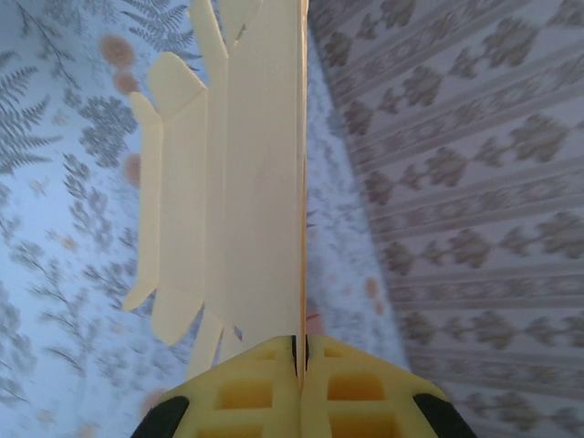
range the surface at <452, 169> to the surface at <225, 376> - 0.596 m.
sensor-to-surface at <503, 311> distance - 0.573 m.
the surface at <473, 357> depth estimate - 0.623 m.
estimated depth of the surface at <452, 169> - 0.587 m.
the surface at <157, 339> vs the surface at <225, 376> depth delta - 0.317 m.
